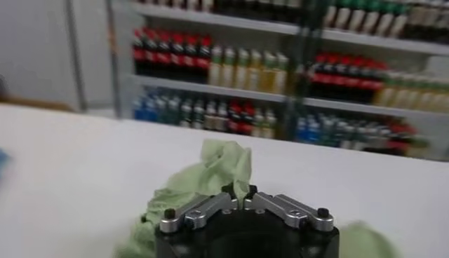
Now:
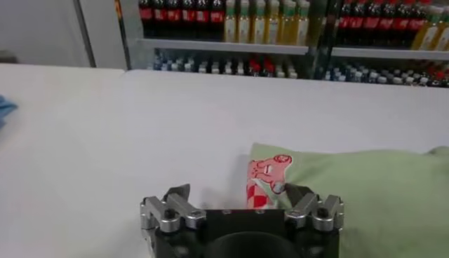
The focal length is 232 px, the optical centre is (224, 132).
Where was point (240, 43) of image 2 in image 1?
[224, 87]
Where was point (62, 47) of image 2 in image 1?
[50, 70]
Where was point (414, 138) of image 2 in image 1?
[354, 205]
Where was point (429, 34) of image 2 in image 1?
[387, 94]
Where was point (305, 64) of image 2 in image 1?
[282, 109]
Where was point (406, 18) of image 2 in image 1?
[367, 79]
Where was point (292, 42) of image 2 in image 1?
[271, 90]
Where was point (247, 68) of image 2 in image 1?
[229, 108]
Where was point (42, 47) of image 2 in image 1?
[30, 69]
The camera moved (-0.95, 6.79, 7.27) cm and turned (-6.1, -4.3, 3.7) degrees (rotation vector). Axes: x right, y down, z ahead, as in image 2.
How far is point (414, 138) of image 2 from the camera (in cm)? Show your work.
Match in image 1: (354, 205)
Lens distortion: small
Corrected for the turn = (354, 205) rotated by (6.1, 4.3, -3.7) degrees = (378, 172)
Parallax in x = 378 - 414 = -36 px
Pixels from centre = 378 - 224 = 154 px
Depth = (focal length * move right - pixels from centre * move ahead) / parallax = (232 * (-0.95) - 154 * 7.27) / (-36) = (-220.4 - 1119.58) / (-36) = -1339.98 / (-36) = 37.2 cm
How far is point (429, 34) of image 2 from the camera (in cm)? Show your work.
Match in image 1: (387, 94)
Lens distortion: small
Corrected for the turn = (387, 94) rotated by (6.1, 4.3, -3.7) degrees = (416, 53)
Parallax in y = 53 - 34 = 19 px
Pixels from centre = 53 - 132 = -79 px
Depth = (focal length * move down - pixels from centre * move ahead) / parallax = (232 * 6.79 - (-79) * 7.27) / 19 = (1575.28 - (-574.33)) / 19 = 2149.61 / 19 = 113.1 cm
